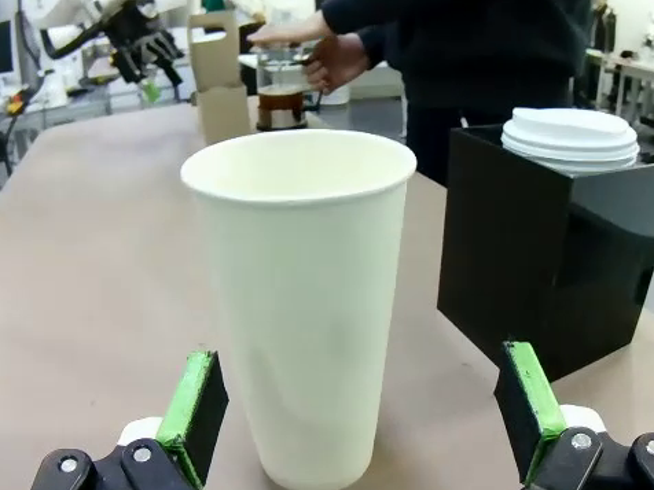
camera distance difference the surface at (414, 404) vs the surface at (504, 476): 5.5 cm
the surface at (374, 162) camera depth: 21.4 cm
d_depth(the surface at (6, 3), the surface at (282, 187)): 444.2 cm
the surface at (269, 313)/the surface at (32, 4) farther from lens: the surface at (32, 4)
